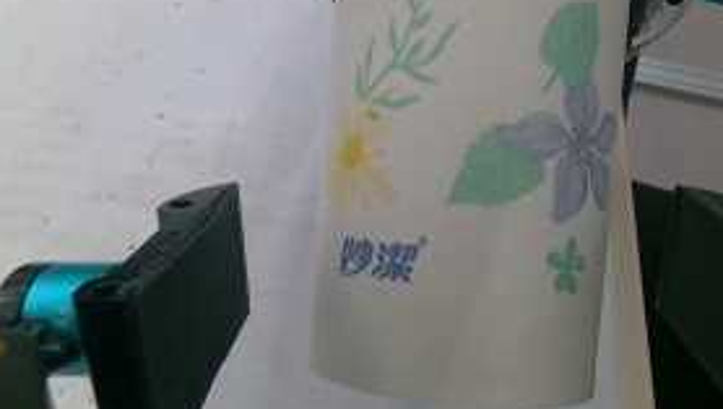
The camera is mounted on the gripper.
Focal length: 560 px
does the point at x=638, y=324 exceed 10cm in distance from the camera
Yes

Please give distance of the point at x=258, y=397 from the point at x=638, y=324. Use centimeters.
13.6cm

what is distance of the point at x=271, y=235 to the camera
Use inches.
8.7in

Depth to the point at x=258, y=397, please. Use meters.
0.184m

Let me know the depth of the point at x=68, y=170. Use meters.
0.240m

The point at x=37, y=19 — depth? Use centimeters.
30.0cm

